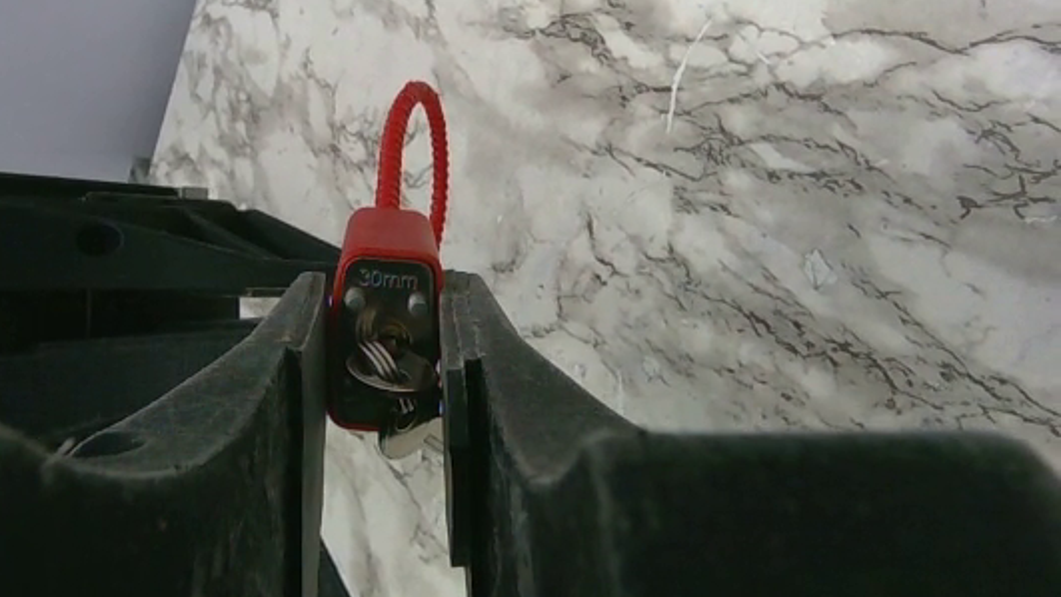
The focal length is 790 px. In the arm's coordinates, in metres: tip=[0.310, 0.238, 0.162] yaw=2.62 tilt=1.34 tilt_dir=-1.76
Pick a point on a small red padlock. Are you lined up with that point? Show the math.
Small red padlock: at (384, 270)
Spot straight below the gripper: (795, 327)
Gap right in the image ≈ 0.012 m (as if seen from straight overhead; perspective puts the point's pixel left of the landing spot)
Gap up in the image ≈ 0.000 m
Image right, in the arm's axes = (cos(yaw), sin(yaw)) = (cos(2.62), sin(2.62)) = (-0.867, 0.498)
Image up, in the arm's axes = (-sin(yaw), cos(yaw)) = (-0.498, -0.867)
Move = gap right · image right + gap up · image up = 0.012 · (-0.867, 0.498) + 0.000 · (-0.498, -0.867) = (-0.010, 0.006) m
Target = tip + move = (0.310, 0.238) + (-0.010, 0.006) = (0.300, 0.244) m
Distance to move = √((-0.010)² + 0.006²) = 0.012 m
Lined up (within 0.02 m)? 0.012 < 0.02, so yes
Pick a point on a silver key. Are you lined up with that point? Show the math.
Silver key: at (400, 364)
Spot straight below the gripper: (795, 327)
Gap right in the image ≈ 0.010 m (as if seen from straight overhead; perspective puts the point's pixel left of the landing spot)
Gap up in the image ≈ -0.016 m
Image right, in the arm's axes = (cos(yaw), sin(yaw)) = (cos(2.62), sin(2.62)) = (-0.867, 0.498)
Image up, in the arm's axes = (-sin(yaw), cos(yaw)) = (-0.498, -0.867)
Move = gap right · image right + gap up · image up = 0.010 · (-0.867, 0.498) + (-0.016) · (-0.498, -0.867) = (-0.001, 0.019) m
Target = tip + move = (0.310, 0.238) + (-0.001, 0.019) = (0.309, 0.257) m
Distance to move = √((-0.001)² + 0.019²) = 0.019 m
Lined up (within 0.02 m)? 0.019 < 0.02, so yes
